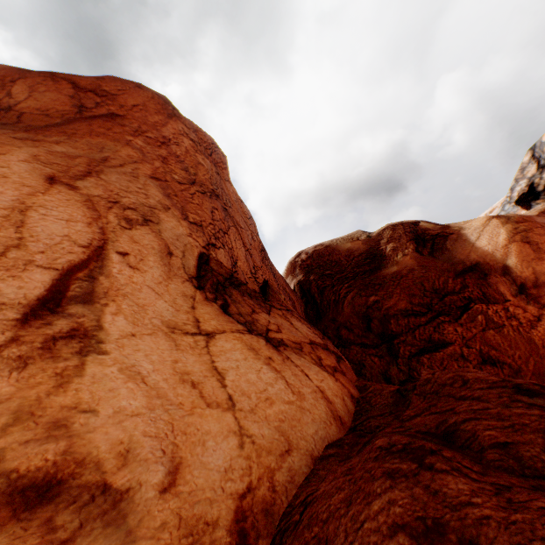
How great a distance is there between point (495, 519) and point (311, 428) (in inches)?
126

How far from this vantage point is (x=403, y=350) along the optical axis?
49.0 ft

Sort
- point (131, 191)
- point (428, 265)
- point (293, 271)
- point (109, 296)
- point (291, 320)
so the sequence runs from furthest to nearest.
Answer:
point (293, 271), point (428, 265), point (291, 320), point (131, 191), point (109, 296)

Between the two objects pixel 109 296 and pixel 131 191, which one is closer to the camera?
pixel 109 296

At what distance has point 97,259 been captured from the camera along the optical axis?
5.23 m

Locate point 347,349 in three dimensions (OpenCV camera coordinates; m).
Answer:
(4.36, 4.47, 16.45)

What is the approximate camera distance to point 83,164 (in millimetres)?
7002

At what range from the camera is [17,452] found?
9.98 feet

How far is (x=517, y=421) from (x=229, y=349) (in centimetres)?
429

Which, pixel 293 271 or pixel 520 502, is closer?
pixel 520 502

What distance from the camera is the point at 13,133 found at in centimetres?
701

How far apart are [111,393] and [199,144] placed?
10.7 meters

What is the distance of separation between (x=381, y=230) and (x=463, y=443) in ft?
56.7

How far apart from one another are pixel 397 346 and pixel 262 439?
12741mm

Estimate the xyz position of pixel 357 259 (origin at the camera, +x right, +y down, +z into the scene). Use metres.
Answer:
(5.76, -0.86, 18.99)

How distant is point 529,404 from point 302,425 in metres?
3.17

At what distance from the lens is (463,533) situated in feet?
6.98

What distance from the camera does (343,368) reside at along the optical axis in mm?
7642

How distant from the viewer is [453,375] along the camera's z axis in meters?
4.43

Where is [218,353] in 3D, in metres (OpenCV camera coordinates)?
(-1.02, 1.53, 5.31)

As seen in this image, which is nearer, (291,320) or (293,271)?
(291,320)

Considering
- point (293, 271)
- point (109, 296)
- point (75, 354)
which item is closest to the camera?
point (75, 354)

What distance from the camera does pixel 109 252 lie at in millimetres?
5481
